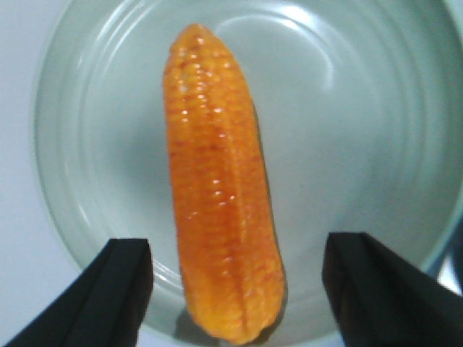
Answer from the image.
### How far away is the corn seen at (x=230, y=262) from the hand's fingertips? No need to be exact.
about 2cm

